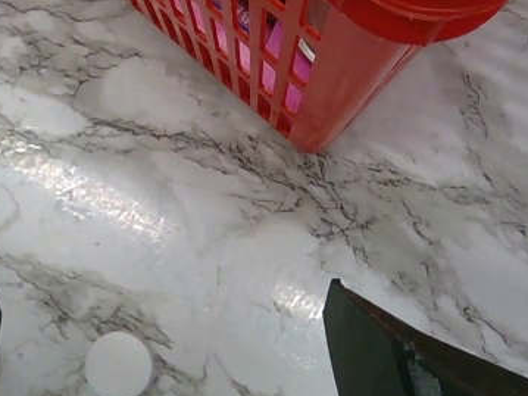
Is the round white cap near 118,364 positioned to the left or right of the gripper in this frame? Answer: Left
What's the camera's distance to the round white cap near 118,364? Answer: 32.5cm
